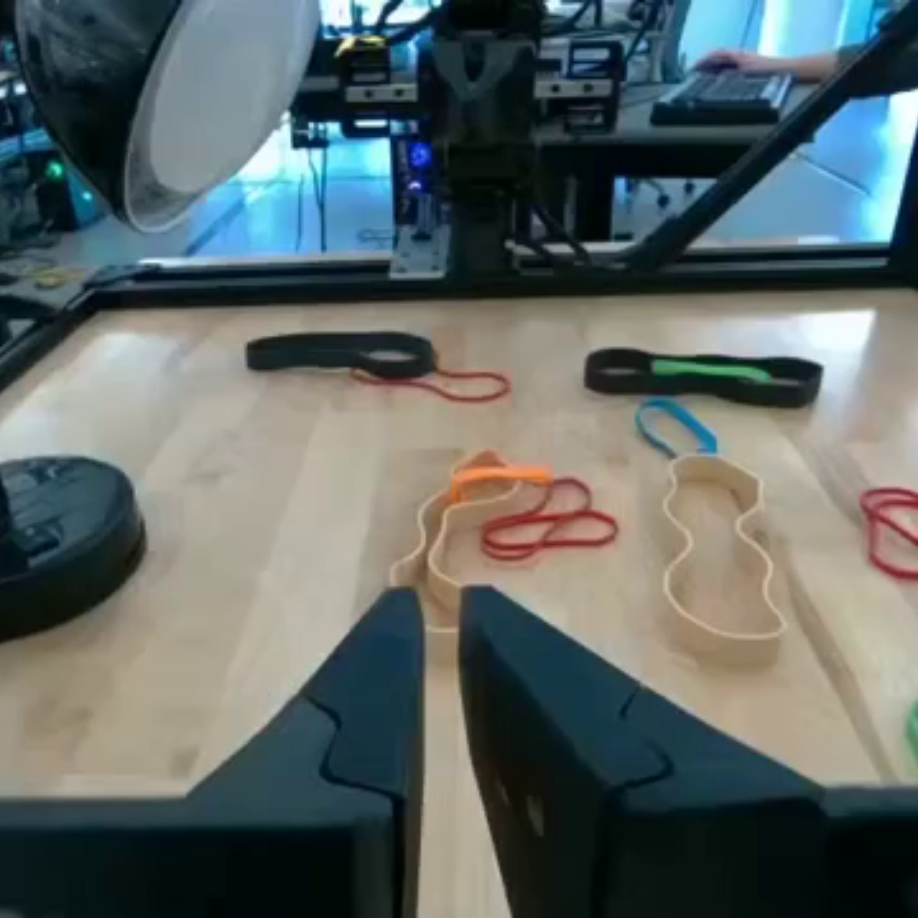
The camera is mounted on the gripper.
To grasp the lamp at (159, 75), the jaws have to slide left.
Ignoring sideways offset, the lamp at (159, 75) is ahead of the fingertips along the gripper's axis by 7.1 in.
